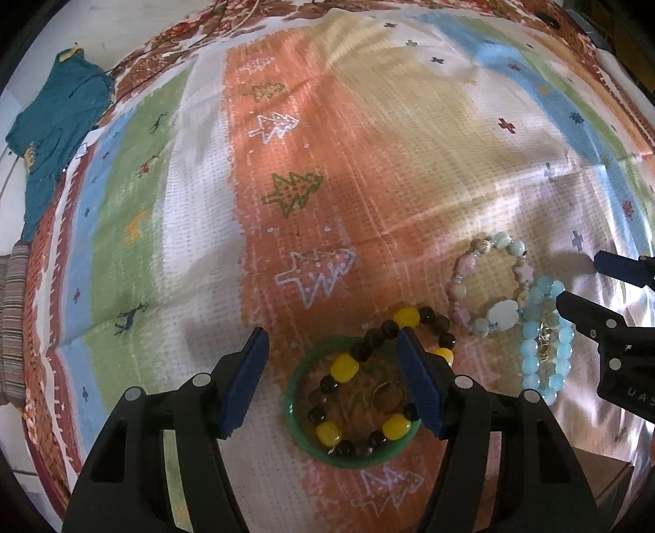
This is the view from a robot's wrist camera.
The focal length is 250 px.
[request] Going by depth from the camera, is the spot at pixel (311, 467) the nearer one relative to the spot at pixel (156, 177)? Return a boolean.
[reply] true
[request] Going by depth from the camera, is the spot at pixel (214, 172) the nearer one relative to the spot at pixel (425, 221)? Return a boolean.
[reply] false
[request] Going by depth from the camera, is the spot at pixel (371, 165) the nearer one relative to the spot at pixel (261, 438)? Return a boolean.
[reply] false
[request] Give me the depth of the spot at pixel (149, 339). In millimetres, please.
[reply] 131 millimetres
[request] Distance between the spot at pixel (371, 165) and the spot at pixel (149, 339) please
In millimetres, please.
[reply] 189 millimetres
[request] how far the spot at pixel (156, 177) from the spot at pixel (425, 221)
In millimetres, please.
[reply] 234 millimetres
